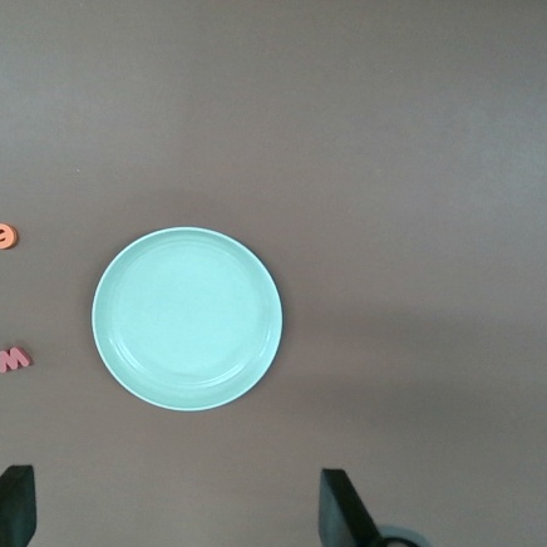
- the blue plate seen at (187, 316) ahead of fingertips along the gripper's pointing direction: 37 centimeters
